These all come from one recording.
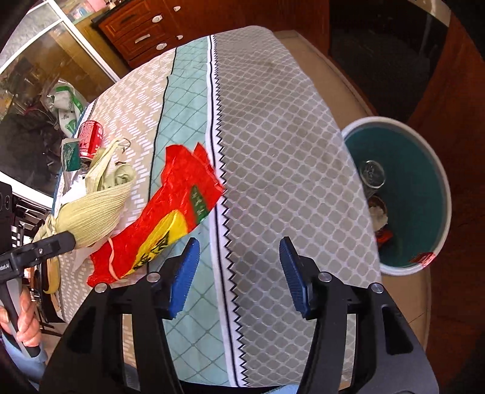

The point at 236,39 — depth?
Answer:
About 28.1 cm.
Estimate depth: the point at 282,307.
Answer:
About 13.2 cm.
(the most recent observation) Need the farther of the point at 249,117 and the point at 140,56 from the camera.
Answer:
The point at 140,56.
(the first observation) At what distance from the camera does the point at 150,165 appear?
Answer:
About 21.6 cm.
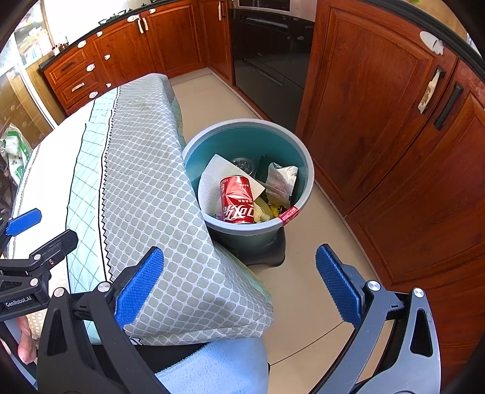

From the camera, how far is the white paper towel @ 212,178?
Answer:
About 37.6 cm.
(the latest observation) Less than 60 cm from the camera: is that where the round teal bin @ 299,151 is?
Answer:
Yep.
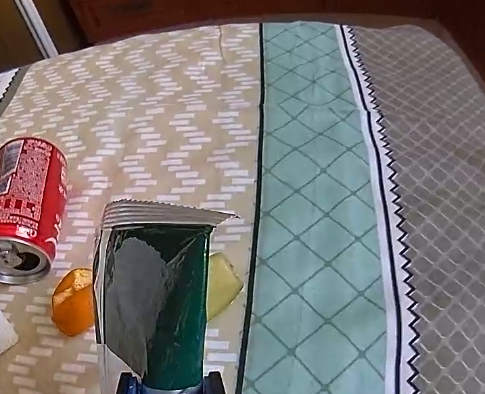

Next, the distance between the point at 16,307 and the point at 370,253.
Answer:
About 22.8 cm.
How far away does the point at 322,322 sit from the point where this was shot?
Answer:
About 21.4 cm.
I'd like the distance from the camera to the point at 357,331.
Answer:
About 20.8 cm.
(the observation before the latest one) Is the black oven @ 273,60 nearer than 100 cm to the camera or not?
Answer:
Yep.
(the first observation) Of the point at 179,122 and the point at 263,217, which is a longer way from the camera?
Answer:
The point at 179,122.
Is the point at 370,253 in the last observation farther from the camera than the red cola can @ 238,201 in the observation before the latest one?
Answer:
Nope.
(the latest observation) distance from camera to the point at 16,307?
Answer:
About 23.7 cm.
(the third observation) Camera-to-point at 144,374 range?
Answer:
About 10.6 cm.
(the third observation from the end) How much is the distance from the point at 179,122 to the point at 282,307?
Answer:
About 24.1 cm.
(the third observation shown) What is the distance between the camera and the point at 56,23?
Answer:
About 120.3 cm.
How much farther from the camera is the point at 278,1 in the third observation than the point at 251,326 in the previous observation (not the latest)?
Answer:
110.9 cm.
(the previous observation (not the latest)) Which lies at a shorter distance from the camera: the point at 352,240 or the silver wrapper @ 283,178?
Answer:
The silver wrapper @ 283,178.
